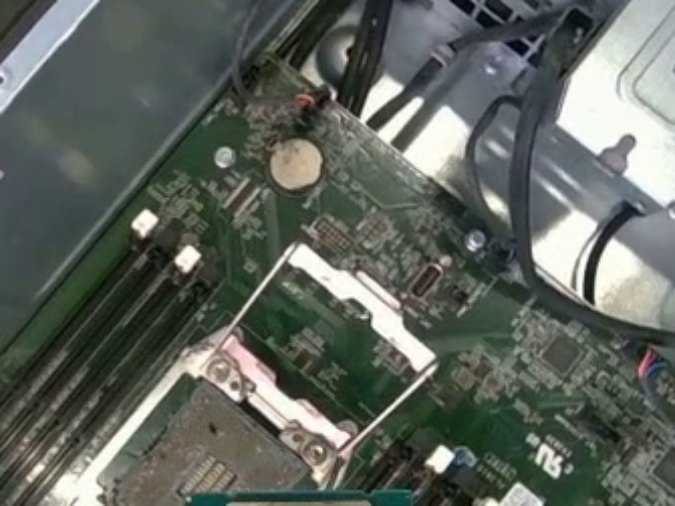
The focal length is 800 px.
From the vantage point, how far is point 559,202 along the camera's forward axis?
331mm

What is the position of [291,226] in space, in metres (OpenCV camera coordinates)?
(-0.018, -0.010, 0.307)

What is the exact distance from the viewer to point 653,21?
9.48 inches

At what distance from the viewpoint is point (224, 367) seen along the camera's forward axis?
292 millimetres

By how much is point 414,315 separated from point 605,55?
0.115 metres

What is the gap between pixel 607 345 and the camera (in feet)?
1.019

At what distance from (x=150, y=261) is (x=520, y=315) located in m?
0.141

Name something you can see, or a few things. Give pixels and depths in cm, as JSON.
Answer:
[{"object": "thin silver frame cpu cover", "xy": [363, 301], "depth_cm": 30.0}]

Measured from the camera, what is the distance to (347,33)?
335 mm

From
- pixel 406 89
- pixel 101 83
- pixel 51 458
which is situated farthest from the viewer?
pixel 406 89

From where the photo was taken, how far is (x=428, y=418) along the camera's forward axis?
0.301 m

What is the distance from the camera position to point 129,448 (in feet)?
0.946

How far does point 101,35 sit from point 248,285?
0.141 meters

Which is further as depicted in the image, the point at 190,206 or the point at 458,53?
the point at 458,53

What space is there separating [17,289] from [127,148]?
6.2 centimetres

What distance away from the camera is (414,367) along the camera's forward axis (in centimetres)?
30.2

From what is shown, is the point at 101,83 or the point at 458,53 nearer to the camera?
the point at 101,83

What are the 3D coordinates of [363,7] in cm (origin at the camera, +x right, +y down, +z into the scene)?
(1.0, -10.1, 33.5)
